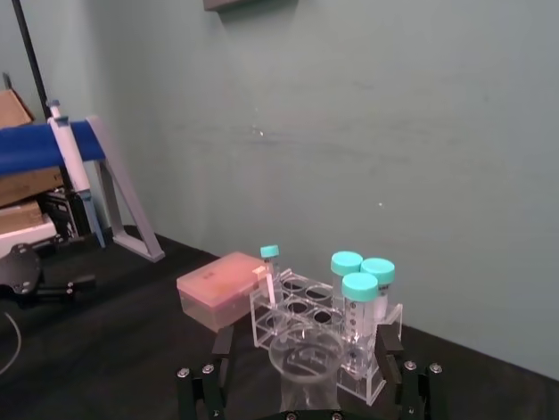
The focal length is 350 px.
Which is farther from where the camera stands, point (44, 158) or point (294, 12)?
point (294, 12)

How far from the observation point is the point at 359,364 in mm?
349

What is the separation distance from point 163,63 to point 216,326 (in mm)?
875

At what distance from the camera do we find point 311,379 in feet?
0.627

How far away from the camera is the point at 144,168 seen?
1.313 m

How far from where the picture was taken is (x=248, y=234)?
1.045 m

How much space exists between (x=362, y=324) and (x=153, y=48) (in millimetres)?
1045

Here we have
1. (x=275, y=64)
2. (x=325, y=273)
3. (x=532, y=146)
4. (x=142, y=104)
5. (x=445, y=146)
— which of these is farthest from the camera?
(x=142, y=104)

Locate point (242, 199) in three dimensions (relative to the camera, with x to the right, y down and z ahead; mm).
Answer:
(-107, -31, 1013)

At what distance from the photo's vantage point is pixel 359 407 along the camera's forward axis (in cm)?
34.8

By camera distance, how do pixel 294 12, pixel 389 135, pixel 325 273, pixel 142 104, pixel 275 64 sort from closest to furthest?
pixel 389 135, pixel 294 12, pixel 275 64, pixel 325 273, pixel 142 104

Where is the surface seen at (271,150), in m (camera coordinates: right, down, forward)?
(-0.020, -0.150, 0.883)

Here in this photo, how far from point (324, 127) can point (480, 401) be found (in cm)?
57.1

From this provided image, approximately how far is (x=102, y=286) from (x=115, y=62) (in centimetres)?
93.5

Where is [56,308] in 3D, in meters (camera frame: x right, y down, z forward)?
(-0.350, 0.154, 0.547)

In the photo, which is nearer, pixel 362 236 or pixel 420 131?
pixel 420 131

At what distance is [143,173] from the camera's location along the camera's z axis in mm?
1327

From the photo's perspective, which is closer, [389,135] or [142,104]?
[389,135]

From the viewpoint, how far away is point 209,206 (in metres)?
1.125

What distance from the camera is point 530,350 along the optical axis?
2.079 ft

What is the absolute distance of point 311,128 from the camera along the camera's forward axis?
787 millimetres

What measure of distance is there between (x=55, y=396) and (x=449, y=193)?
25.95 inches

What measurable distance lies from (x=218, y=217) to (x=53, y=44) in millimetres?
1132
